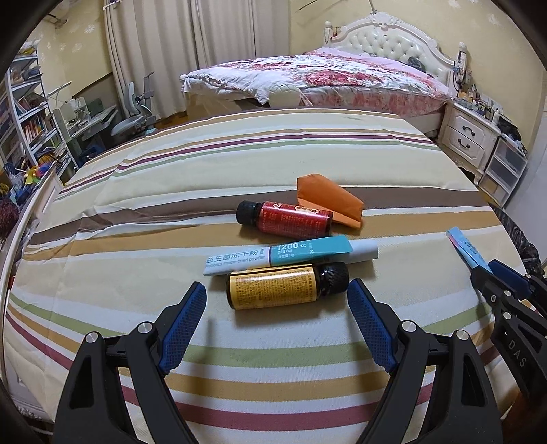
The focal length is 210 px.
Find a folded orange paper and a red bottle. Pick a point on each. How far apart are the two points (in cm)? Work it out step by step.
Folded orange paper: at (332, 198), depth ≈ 16.3 cm
Red bottle: at (287, 219), depth ≈ 14.5 cm
Difference in the image plane ≈ 4.1 cm
Depth difference = 16.3 - 14.5 = 1.8 cm
Straight-line distance = sqrt(difference in the image plane^2 + depth difference^2) = sqrt(4.1^2 + 1.8^2) = 4.5 cm
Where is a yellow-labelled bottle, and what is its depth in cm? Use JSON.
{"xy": [274, 287], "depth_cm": 11.2}
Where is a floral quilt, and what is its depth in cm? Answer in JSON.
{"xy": [325, 75], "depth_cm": 61.1}
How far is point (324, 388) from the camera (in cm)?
9.0
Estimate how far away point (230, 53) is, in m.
1.99
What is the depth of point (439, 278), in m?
0.12
